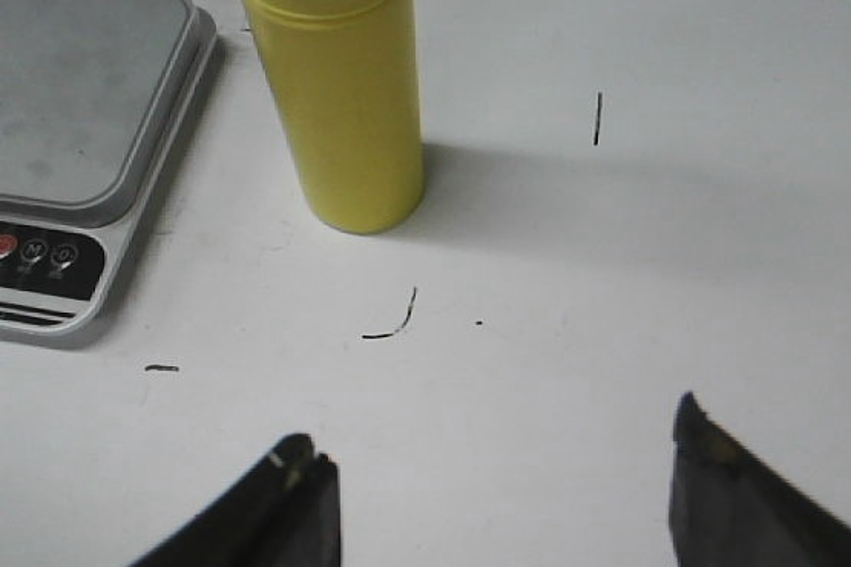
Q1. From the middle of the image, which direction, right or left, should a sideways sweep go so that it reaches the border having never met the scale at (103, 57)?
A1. right

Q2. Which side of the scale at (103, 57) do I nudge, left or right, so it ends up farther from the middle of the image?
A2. right

